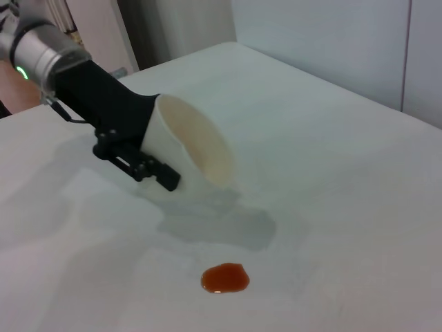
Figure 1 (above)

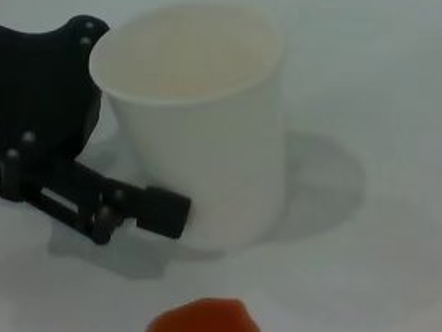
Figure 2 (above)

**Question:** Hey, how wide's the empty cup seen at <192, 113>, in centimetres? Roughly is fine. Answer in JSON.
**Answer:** {"estimate_cm": 6}

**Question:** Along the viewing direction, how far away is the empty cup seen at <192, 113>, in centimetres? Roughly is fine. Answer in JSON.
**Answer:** {"estimate_cm": 35}

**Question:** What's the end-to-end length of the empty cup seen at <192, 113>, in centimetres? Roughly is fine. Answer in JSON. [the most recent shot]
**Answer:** {"estimate_cm": 10}

